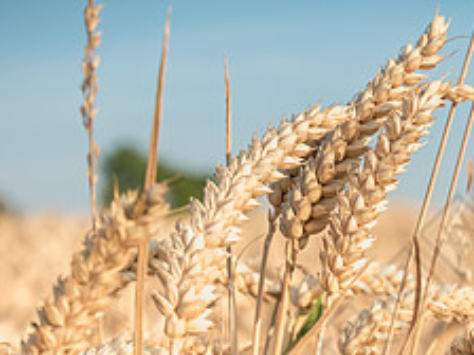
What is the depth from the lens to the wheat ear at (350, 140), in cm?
62.3
